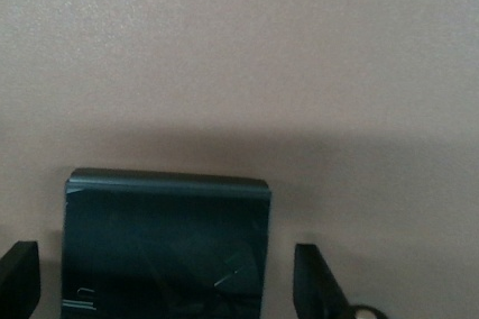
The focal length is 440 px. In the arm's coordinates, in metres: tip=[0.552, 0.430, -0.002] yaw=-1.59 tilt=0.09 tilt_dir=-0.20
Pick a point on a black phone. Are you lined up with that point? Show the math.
Black phone: pixel (165, 264)
Spot straight below the gripper: (170, 254)
Gap right in the image ≈ -0.001 m
Gap up in the image ≈ 0.002 m
Image right, in the arm's axes = (cos(yaw), sin(yaw)) = (cos(-1.59), sin(-1.59)) = (-0.019, -1.000)
Image up, in the arm's axes = (-sin(yaw), cos(yaw)) = (1.000, -0.019)
Move = gap right × image right + gap up × image up = -0.001 × (-0.019, -1.000) + 0.002 × (1.000, -0.019) = (0.002, 0.001) m
Goal = tip + move = (0.552, 0.430) + (0.002, 0.001) = (0.554, 0.431) m
Length of the move = √(0.002² + 0.001²) = 0.002 m
Lined up (within 0.02 m)? 0.002 < 0.02, so yes
